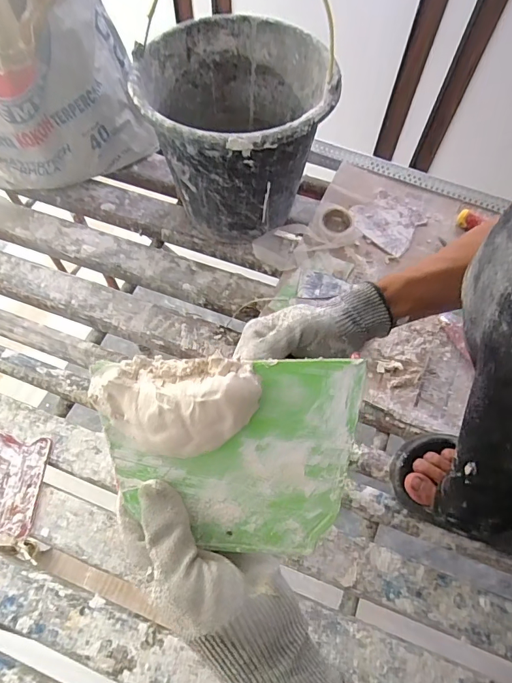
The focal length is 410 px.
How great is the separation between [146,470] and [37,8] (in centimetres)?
64.1

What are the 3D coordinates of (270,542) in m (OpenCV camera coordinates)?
(0.010, 0.131, 0.254)

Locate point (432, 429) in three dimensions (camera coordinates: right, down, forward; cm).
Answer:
(25.0, 12.7, 57.3)

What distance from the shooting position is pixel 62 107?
649 mm

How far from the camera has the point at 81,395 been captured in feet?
1.99

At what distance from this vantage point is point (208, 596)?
0.22 m

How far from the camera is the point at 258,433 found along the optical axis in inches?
9.77

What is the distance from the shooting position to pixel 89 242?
0.73m

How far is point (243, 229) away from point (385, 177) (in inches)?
12.24

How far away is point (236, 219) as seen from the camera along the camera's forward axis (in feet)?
2.20

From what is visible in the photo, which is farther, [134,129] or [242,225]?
[134,129]

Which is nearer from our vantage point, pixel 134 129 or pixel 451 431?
pixel 451 431

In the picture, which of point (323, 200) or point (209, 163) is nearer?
point (209, 163)

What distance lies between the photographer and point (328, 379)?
24.1 cm

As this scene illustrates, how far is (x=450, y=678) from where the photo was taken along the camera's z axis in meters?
0.45

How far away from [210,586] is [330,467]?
9.8 cm

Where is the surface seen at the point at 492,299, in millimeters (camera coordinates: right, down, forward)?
(119, -20, 211)

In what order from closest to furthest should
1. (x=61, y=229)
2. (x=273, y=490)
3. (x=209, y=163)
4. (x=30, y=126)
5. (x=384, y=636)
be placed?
(x=273, y=490) < (x=384, y=636) < (x=209, y=163) < (x=30, y=126) < (x=61, y=229)

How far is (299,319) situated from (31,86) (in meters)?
0.54

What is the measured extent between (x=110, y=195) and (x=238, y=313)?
341mm

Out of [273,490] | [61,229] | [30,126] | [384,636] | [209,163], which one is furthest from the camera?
[61,229]

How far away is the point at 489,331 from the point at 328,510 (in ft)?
0.45

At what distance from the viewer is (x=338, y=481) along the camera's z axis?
0.24 m
